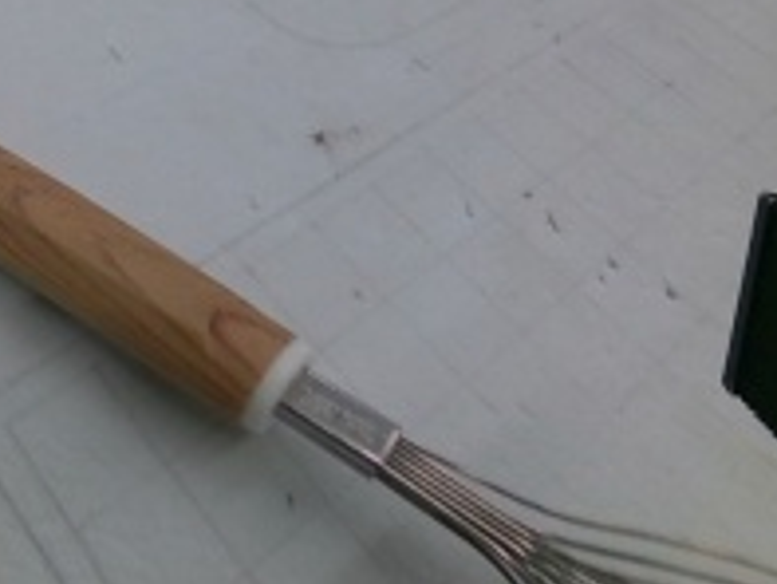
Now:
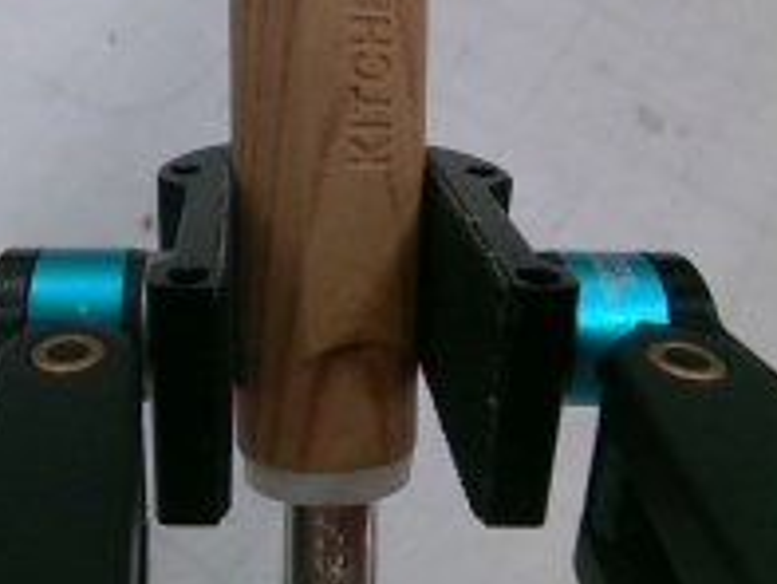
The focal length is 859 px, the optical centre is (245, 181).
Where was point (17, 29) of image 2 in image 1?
out of view
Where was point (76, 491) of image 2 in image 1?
on the gripper
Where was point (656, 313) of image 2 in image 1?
on the gripper
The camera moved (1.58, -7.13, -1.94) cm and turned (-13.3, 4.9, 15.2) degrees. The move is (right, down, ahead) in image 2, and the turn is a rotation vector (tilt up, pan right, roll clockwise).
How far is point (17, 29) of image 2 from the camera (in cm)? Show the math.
In image 1: out of view, so can't triangulate
Depth by eye: about 24.6 cm
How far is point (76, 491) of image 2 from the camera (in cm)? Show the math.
In image 1: it moves with the camera, so can't triangulate
Depth by eye: about 5.6 cm
